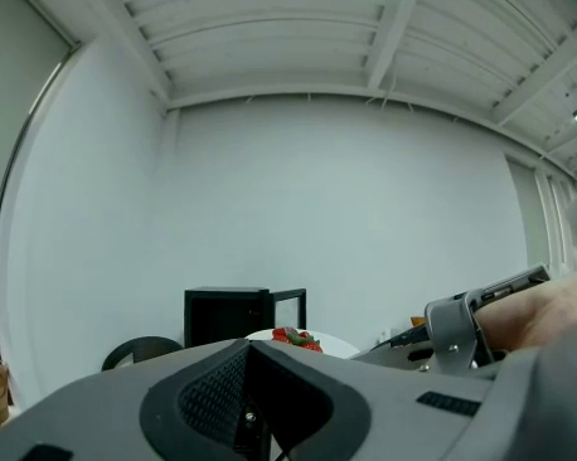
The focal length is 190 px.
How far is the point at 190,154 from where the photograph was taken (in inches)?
57.17

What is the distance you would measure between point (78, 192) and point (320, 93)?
2.103 metres

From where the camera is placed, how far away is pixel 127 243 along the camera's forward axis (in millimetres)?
1009

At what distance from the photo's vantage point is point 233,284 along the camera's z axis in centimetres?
125.9

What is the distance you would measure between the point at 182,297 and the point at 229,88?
1.813 meters

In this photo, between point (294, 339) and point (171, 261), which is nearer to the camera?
point (294, 339)

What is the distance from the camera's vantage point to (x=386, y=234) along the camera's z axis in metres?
1.448

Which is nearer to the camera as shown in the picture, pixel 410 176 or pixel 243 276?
pixel 243 276

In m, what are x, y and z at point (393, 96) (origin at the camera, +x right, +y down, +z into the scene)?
(1.051, -1.278, 1.594)

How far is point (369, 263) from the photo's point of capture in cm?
138.8

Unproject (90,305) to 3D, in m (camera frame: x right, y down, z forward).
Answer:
(-1.046, 0.394, 0.625)

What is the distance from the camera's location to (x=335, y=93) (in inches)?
63.53

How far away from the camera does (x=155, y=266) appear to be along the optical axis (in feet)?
3.966

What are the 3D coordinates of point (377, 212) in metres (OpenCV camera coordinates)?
(0.695, -0.147, 1.480)

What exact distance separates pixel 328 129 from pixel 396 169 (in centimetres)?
67.6

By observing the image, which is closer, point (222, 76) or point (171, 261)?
point (171, 261)

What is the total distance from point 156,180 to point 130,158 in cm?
33.4

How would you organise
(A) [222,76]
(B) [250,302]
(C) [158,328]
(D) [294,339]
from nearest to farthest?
(D) [294,339] → (B) [250,302] → (C) [158,328] → (A) [222,76]

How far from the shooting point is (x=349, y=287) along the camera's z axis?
1336 millimetres

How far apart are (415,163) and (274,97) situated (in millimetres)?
1424

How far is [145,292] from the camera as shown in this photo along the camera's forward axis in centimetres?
112.9

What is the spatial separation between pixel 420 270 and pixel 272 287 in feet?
3.875

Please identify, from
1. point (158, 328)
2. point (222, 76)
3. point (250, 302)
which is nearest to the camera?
point (250, 302)
